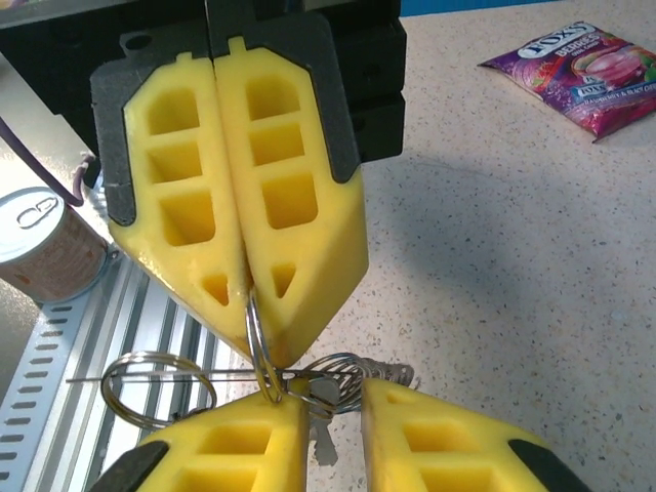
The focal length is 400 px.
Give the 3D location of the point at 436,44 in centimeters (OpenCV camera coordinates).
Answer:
(13.4, -25.9, 50.2)

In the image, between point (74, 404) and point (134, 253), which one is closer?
point (134, 253)

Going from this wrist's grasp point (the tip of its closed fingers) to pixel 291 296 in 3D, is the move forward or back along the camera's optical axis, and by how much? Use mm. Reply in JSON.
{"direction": "back", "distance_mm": 19}

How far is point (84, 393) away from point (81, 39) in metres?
0.273

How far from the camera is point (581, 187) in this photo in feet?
1.159

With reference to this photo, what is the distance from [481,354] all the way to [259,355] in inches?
9.66

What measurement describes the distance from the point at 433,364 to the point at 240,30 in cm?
24.7

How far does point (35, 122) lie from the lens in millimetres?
490

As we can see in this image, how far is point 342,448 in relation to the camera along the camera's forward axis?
25.3 cm

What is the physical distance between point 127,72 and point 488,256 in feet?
0.969

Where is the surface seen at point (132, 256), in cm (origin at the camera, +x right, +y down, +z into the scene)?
(-3.8, 0.1, 7.8)

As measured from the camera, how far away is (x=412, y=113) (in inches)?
16.95

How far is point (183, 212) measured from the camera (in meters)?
0.081

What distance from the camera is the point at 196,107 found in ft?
0.282

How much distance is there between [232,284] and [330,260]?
19mm

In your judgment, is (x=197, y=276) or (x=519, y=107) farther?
(x=519, y=107)

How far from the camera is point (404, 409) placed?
2.91 inches

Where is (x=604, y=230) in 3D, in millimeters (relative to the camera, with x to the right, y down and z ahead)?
(226, -16, 326)

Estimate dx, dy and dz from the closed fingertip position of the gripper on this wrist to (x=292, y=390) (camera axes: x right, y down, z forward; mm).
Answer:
(-9, -6, -10)

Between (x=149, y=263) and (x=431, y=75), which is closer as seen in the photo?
(x=149, y=263)

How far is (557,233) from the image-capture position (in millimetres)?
329

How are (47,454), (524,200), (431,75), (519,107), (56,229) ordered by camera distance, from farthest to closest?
(431,75), (519,107), (524,200), (56,229), (47,454)

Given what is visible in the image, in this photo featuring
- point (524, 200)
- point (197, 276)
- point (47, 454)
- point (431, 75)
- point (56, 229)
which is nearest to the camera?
point (197, 276)

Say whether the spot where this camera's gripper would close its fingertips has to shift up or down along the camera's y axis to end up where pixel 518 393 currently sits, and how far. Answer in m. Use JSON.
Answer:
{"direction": "down", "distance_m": 0.059}

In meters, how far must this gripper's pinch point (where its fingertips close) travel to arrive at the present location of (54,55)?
0.107

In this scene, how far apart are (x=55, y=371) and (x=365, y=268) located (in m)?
0.309

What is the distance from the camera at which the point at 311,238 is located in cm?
7.6
